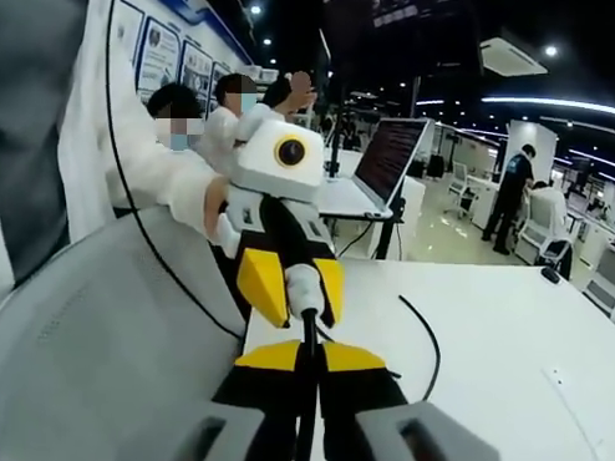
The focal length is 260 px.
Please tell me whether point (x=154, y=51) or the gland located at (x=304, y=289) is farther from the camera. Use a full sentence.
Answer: Out of point (x=154, y=51) and the gland located at (x=304, y=289), the one further from the camera is point (x=154, y=51).
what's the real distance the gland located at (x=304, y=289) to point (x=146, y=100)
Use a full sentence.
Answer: distance from the gland located at (x=304, y=289) to point (x=146, y=100) is roughly 2268 millimeters
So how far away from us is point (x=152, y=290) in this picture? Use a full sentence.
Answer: The depth of point (x=152, y=290) is 253 millimeters.
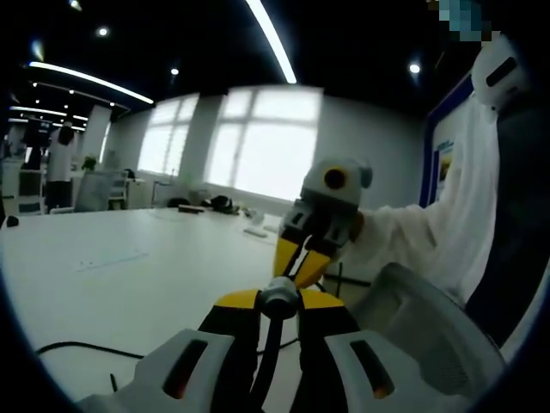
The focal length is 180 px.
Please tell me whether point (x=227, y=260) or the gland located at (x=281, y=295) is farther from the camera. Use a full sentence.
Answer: Out of point (x=227, y=260) and the gland located at (x=281, y=295), the one further from the camera is point (x=227, y=260).
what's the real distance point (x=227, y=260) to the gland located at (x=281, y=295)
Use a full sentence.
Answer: distance from point (x=227, y=260) to the gland located at (x=281, y=295) is roughly 616 millimeters
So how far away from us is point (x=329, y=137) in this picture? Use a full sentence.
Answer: The depth of point (x=329, y=137) is 2205 millimeters.
